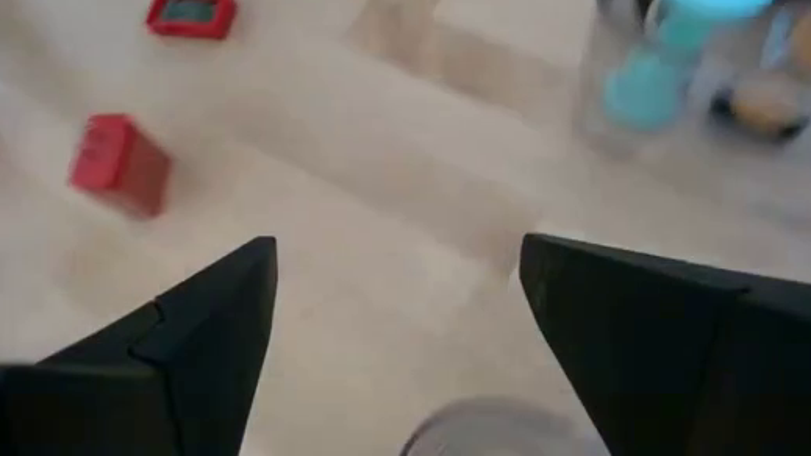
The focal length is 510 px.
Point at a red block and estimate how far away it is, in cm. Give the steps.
Location: (121, 167)
Endpoints: (81, 141), (166, 184)
Span in the image = √((166 - 81)² + (184 - 141)²) = 95 px
Real span ≈ 5.7 cm
Distance = focal length × real span / span in the image = 510 × 5.7 / 95 = 30.6 cm
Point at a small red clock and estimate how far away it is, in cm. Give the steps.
Location: (191, 13)
Endpoints: (148, 10), (234, 17)
Span in the image = √((234 - 148)² + (17 - 10)²) = 86 px
Real span ≈ 6.8 cm
Distance = focal length × real span / span in the image = 510 × 6.8 / 86 = 40.3 cm
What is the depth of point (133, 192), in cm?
30.1
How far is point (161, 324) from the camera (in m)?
0.067
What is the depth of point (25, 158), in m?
0.366
